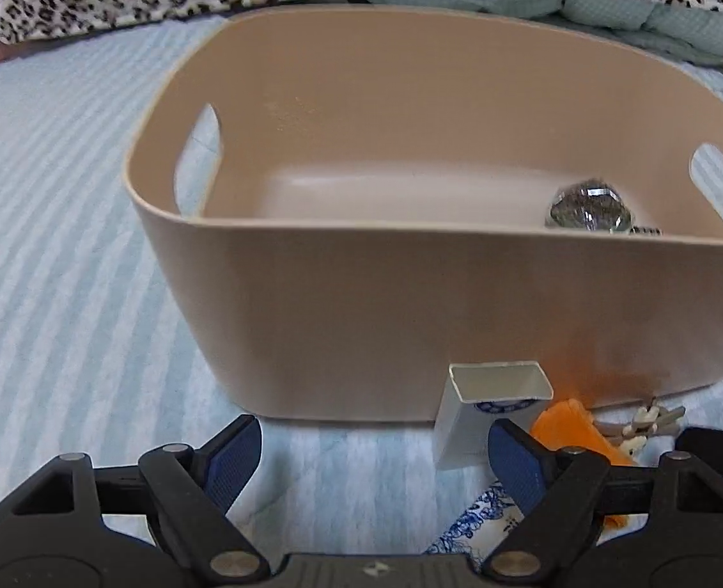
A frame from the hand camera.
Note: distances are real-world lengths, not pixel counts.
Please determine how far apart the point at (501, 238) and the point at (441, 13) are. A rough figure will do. 204 mm
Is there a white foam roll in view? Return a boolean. false
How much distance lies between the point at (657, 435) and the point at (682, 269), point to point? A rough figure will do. 111 mm
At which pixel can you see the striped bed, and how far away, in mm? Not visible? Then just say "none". (24, 276), 241 mm
